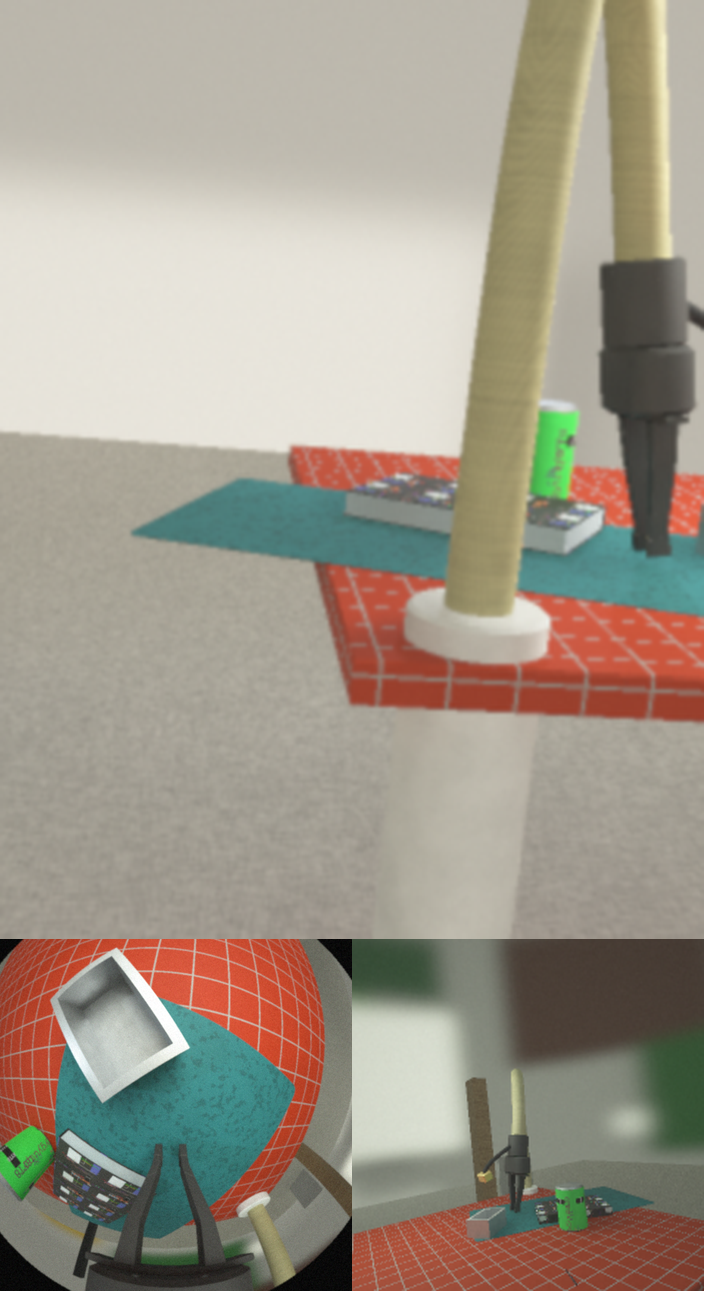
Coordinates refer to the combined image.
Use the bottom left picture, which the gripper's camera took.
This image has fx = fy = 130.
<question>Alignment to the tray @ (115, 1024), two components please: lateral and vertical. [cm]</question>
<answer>5.2 cm left, then 12.7 cm up</answer>
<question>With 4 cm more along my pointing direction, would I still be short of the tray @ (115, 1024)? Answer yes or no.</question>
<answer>no</answer>
